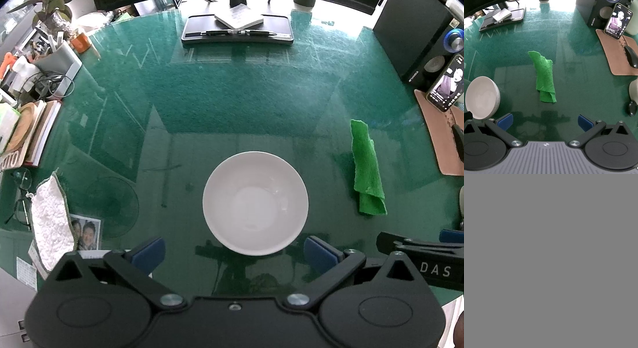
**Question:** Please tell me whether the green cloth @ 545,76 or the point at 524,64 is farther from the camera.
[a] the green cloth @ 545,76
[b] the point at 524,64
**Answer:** b

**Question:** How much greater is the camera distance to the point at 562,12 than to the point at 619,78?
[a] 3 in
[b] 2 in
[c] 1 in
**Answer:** a

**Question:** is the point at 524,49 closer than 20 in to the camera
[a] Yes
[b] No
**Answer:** a

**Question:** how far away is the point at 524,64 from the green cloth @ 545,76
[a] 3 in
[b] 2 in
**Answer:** a

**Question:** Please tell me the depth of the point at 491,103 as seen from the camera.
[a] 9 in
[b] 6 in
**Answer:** a

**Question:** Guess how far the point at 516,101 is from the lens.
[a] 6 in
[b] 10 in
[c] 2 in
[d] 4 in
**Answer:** b

